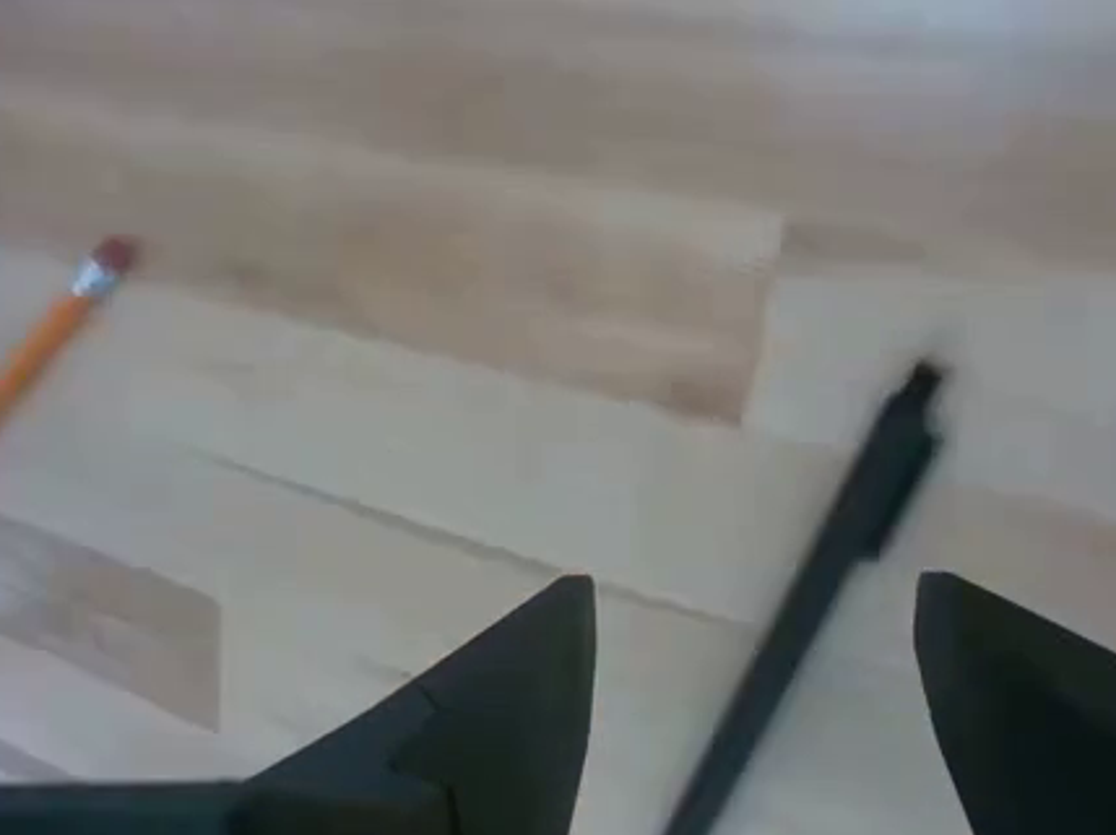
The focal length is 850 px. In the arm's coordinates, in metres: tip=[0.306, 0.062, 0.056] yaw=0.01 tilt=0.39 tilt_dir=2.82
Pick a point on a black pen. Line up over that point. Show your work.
Black pen: pixel (898, 448)
Where the gripper would land: (847, 481)
Gap right in the image ≈ 0.010 m
Gap up in the image ≈ 0.008 m
Image right, in the arm's axes = (cos(yaw), sin(yaw)) = (cos(0.01), sin(0.01)) = (1.000, 0.010)
Image up, in the arm's axes = (-sin(yaw), cos(yaw)) = (-0.010, 1.000)
Move = gap right × image right + gap up × image up = 0.010 × (1.000, 0.010) + 0.008 × (-0.010, 1.000) = (0.010, 0.008) m
New position = tip + move = (0.306, 0.062) + (0.010, 0.008) = (0.316, 0.070) m
Length of the move = √(0.010² + 0.008²) = 0.013 m
Lined up before moving (within 0.02 m)? 0.013 < 0.02, so yes
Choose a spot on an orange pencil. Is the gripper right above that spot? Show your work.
Orange pencil: pixel (107, 266)
Where the gripper would land: (847, 481)
Gap right in the image ≈ -0.206 m
Gap up in the image ≈ 0.041 m
Image right, in the arm's axes = (cos(yaw), sin(yaw)) = (cos(0.01), sin(0.01)) = (1.000, 0.010)
Image up, in the arm's axes = (-sin(yaw), cos(yaw)) = (-0.010, 1.000)
Move = gap right × image right + gap up × image up = -0.206 × (1.000, 0.010) + 0.041 × (-0.010, 1.000) = (-0.206, 0.039) m
New position = tip + move = (0.306, 0.062) + (-0.206, 0.039) = (0.100, 0.101) m
Length of the move = √((-0.206)² + 0.039²) = 0.210 m
Lined up (within 0.02 m)? 0.210 ≥ 0.02, so no
